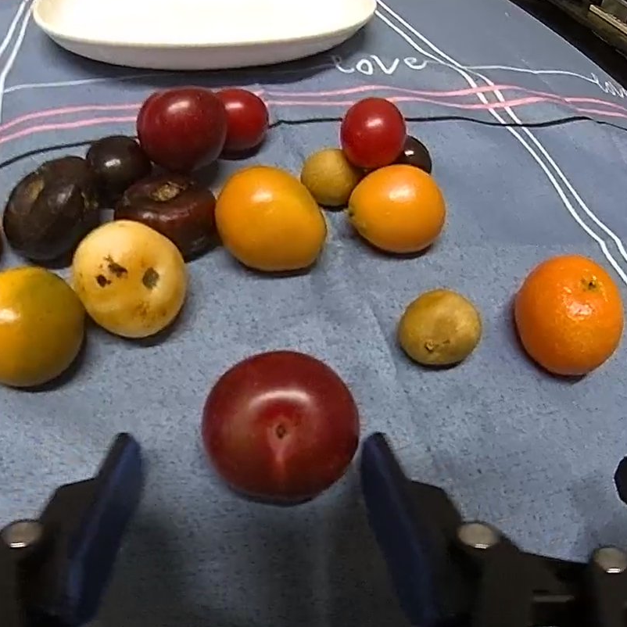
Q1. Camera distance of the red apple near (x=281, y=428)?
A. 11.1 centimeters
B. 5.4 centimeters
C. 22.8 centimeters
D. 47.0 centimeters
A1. A. 11.1 centimeters

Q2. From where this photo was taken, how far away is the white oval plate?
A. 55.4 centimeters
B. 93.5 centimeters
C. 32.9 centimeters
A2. C. 32.9 centimeters

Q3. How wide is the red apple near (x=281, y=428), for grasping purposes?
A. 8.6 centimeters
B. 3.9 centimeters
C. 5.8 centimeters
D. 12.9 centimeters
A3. B. 3.9 centimeters

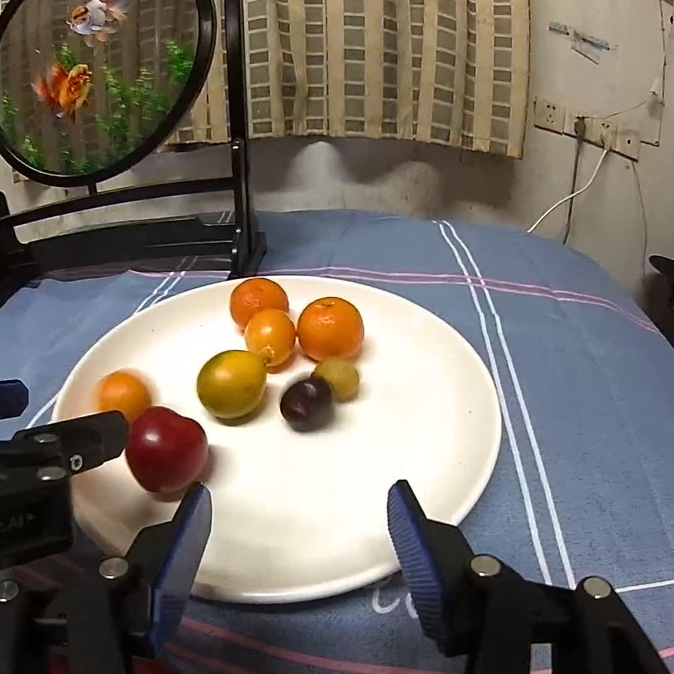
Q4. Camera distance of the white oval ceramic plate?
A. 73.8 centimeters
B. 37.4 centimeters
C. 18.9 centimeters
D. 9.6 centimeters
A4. C. 18.9 centimeters

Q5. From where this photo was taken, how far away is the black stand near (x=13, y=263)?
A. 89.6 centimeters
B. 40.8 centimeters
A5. B. 40.8 centimeters

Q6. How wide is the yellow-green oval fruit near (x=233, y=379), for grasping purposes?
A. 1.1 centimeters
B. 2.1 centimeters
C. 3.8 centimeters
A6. C. 3.8 centimeters

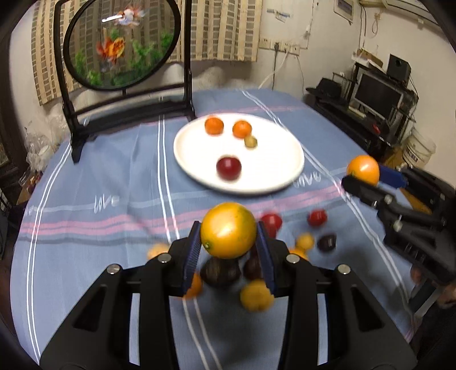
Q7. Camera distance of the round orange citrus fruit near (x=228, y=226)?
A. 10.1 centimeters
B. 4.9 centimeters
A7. A. 10.1 centimeters

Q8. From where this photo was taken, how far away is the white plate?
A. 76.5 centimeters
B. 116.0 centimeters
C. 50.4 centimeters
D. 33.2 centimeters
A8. D. 33.2 centimeters

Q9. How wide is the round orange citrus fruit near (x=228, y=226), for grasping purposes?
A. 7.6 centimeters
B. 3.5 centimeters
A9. B. 3.5 centimeters

